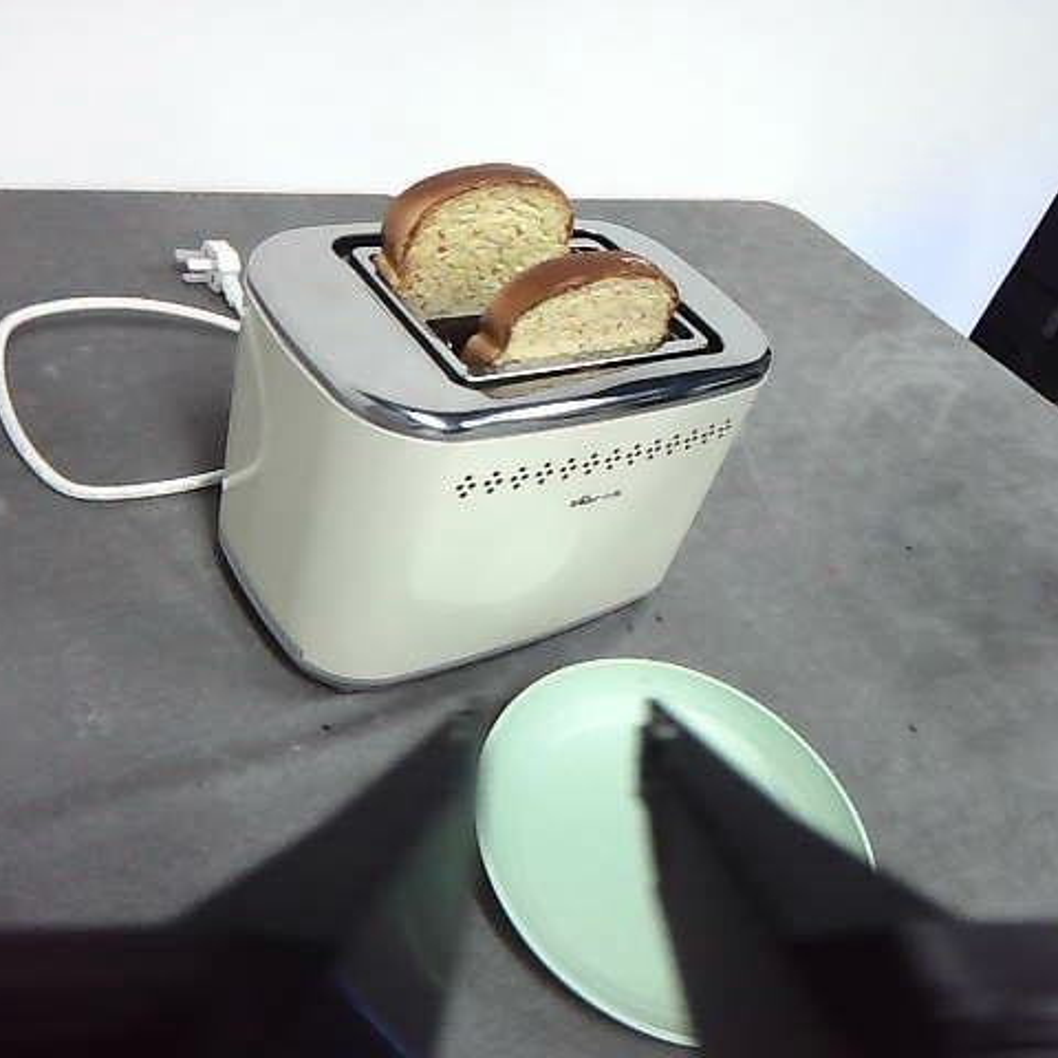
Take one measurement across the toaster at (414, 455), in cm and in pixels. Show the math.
True size ≈ 24.6 cm
Edges: (228, 455), (724, 455)
Size in the image = 724 − 228 = 496 px
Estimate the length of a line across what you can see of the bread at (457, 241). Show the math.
True size ≈ 8.8 cm
Edges: (395, 285), (547, 179)
Size in the image = √((547 − 395)² + (285 − 179)²) = 185 px
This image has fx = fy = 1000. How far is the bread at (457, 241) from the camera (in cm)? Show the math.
Depth = focal length × true size / size in the image = 1000 × 8.8 / 185 = 47.6 cm
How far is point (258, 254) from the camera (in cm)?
43.5
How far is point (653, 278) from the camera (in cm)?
43.2
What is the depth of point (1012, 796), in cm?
58.5
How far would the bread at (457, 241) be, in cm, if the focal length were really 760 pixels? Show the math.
Depth = focal length × true size / size in the image = 760 × 8.8 / 185 = 36.2 cm
